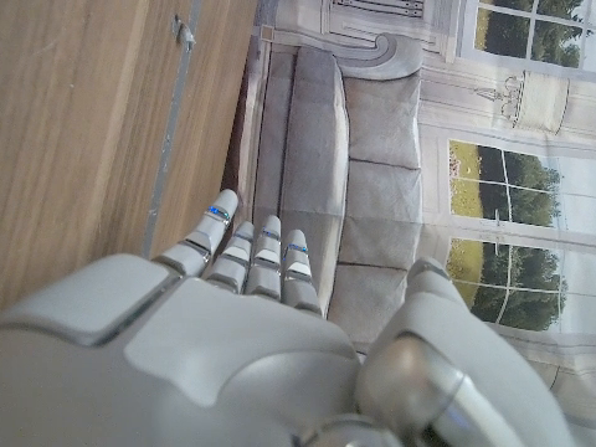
Tell me how far into the scene the surface at (x=538, y=355) sits, measured from the camera. In inches, please.

21.0in.

Of the surface at (x=94, y=102) and the surface at (x=581, y=68), which sits deeper in the scene?

The surface at (x=581, y=68).

how far away is the surface at (x=481, y=63) from the camera in this shot
In inches, please.

22.8in.

